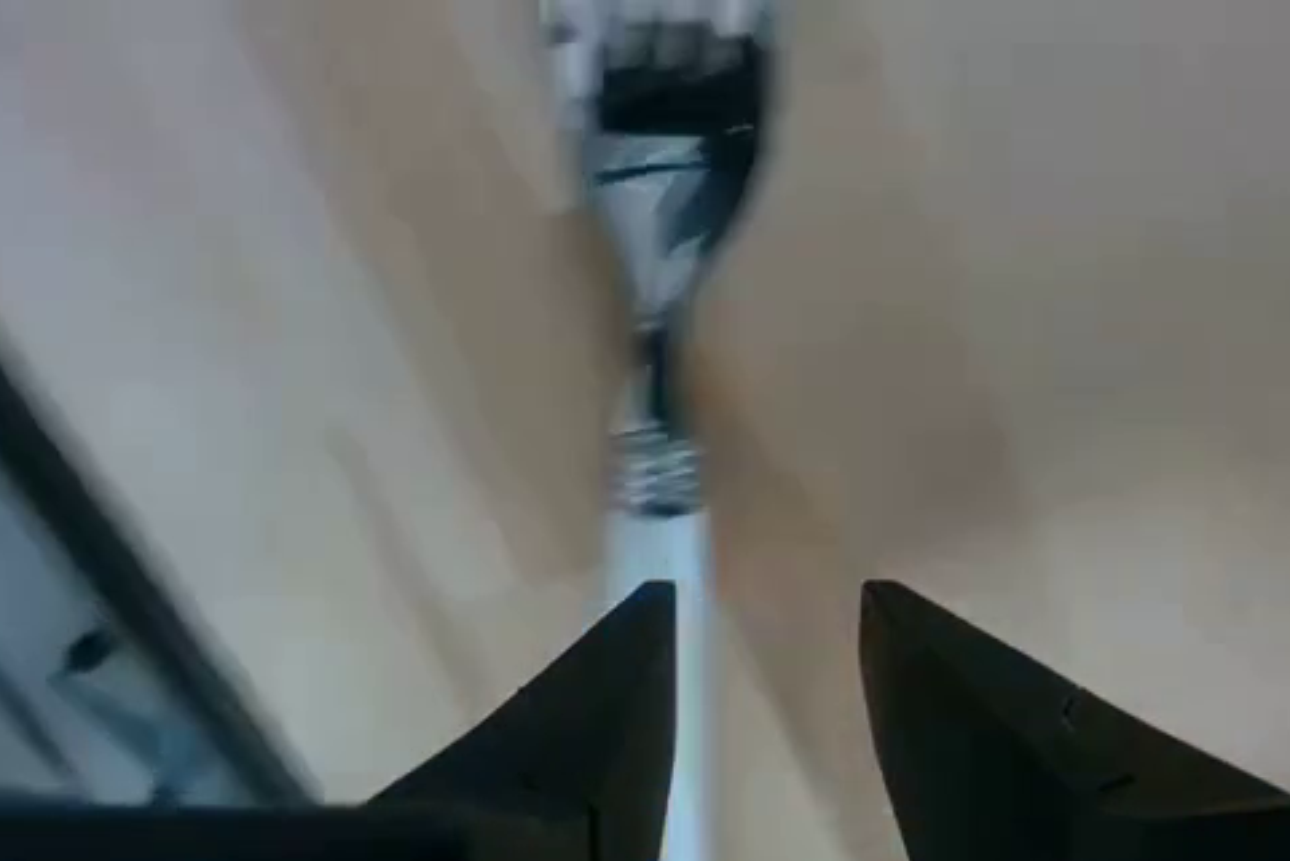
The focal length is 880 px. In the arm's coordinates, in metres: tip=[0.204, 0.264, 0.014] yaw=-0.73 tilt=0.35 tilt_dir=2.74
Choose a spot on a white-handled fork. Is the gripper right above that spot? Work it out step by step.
White-handled fork: pixel (661, 510)
Where the gripper would land: (817, 572)
Error right in the image ≈ -0.021 m
Error up in the image ≈ 0.009 m
Image right, in the arm's axes = (cos(yaw), sin(yaw)) = (cos(-0.73), sin(-0.73)) = (0.745, -0.667)
Image up, in the arm's axes = (-sin(yaw), cos(yaw)) = (0.667, 0.745)
Move = error right · image right + error up · image up = -0.021 · (0.745, -0.667) + 0.009 · (0.667, 0.745) = (-0.010, 0.021) m
Target = tip + move = (0.204, 0.264) + (-0.010, 0.021) = (0.194, 0.285) m
Length of the move = √((-0.010)² + 0.021²) = 0.023 m
Lined up (within 0.02 m)? 0.023 ≥ 0.02, so no
